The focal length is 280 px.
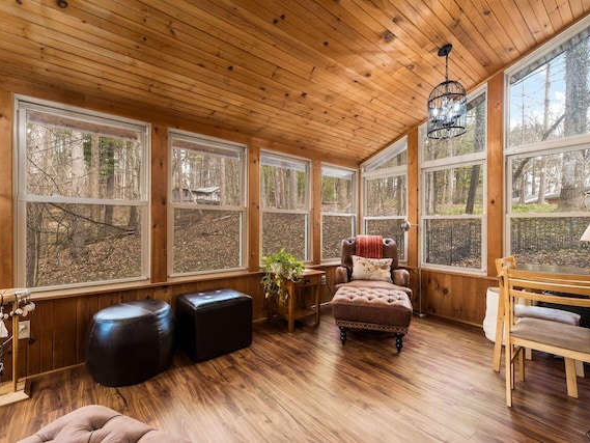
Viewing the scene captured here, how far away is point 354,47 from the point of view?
8.12ft

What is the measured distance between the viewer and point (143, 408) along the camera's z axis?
190 centimetres

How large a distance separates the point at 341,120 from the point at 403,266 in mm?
2223

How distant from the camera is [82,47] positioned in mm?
2028

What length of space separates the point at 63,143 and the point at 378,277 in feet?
11.8

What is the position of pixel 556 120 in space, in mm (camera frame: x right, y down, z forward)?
(2745, -1057, 2962)

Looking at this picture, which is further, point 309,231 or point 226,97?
point 309,231

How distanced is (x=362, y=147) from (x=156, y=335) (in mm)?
3632

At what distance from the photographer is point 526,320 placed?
6.86 feet

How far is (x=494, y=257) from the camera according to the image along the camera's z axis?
129 inches

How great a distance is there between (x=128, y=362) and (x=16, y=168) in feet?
5.73

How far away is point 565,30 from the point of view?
2.87 m

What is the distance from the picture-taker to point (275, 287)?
11.7 feet

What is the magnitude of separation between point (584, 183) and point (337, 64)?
106 inches

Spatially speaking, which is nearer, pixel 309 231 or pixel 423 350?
pixel 423 350

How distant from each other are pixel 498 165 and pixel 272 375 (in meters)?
3.30

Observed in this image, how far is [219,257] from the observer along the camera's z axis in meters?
3.38

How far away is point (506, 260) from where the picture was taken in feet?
8.26

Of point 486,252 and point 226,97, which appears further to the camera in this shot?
point 486,252

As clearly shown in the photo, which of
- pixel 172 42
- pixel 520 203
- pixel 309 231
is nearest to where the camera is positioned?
pixel 172 42

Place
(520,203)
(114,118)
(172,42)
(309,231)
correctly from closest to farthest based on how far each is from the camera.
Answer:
(172,42) < (114,118) < (520,203) < (309,231)

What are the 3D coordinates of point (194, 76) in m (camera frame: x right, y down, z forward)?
(-0.88, -1.27, 2.49)

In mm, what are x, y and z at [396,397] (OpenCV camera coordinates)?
(718, 1247, 2000)
